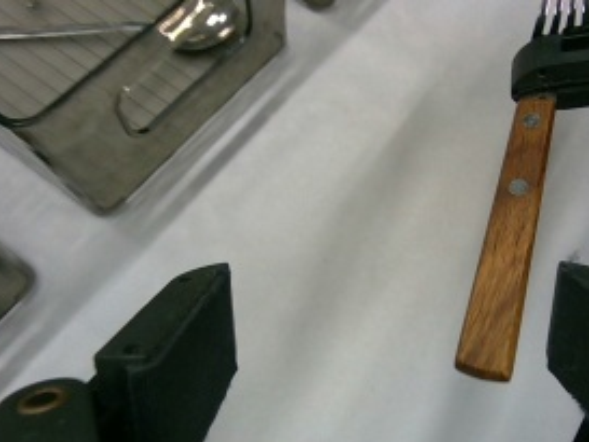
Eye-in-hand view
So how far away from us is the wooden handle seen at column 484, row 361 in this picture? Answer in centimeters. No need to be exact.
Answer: 13
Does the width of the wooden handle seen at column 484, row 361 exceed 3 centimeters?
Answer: no
